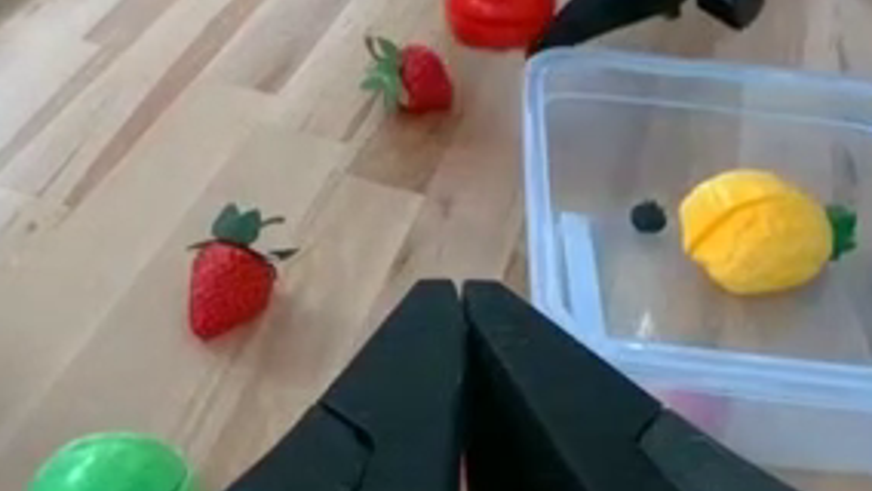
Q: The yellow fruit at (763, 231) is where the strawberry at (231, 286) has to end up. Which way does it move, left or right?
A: Right.
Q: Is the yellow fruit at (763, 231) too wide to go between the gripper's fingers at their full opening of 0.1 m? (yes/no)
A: No.
